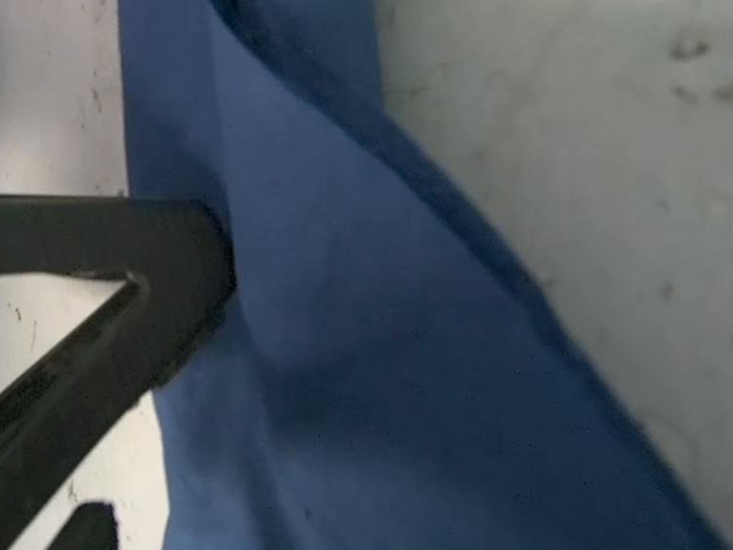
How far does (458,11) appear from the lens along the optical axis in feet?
0.27

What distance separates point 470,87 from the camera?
0.08m

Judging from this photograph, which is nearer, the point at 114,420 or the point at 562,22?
the point at 562,22

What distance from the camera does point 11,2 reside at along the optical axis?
17.5 centimetres

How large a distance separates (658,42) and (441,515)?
6.0cm

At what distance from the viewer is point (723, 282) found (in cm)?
7.3

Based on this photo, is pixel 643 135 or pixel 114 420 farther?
pixel 114 420

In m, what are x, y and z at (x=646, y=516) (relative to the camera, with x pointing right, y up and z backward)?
(0.029, -0.023, -0.082)

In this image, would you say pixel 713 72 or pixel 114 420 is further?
pixel 114 420

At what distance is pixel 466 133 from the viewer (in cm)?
8.6

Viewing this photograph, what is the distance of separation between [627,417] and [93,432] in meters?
0.07

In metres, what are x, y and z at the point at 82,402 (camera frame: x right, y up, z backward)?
(-0.042, -0.017, -0.093)

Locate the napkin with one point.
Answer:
[341, 301]

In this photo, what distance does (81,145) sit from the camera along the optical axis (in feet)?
0.52

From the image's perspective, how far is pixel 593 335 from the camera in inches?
3.27

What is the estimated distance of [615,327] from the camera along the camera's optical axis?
0.08 m
